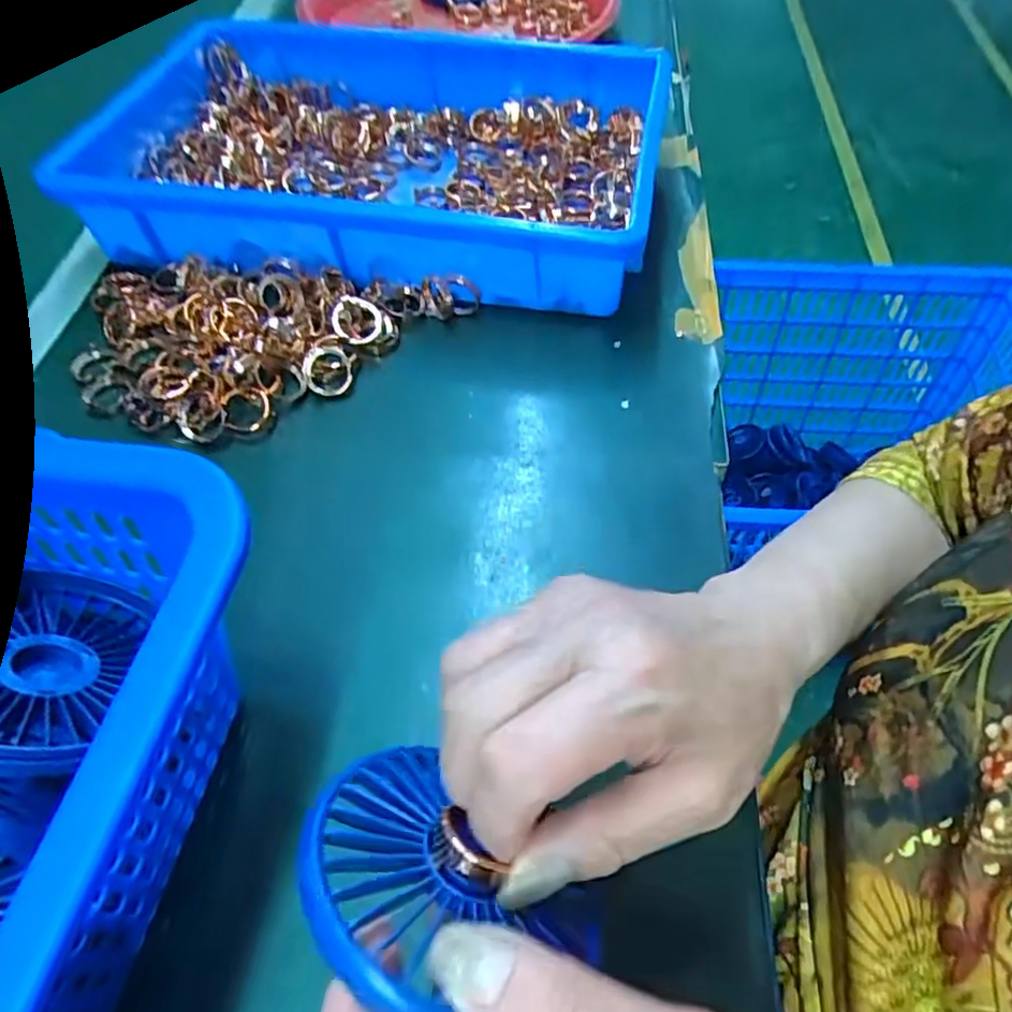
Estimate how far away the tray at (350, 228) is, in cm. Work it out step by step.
Endpoints: (46, 154), (651, 217)
Actual size ≈ 41.9 cm
Apparent size = √((651 - 46)² + (217 - 154)²) = 608 px
Focal length ≈ 680 px
Distance from the camera = focal length · actual size / apparent size = 680 · 41.9 / 608 = 46.9 cm
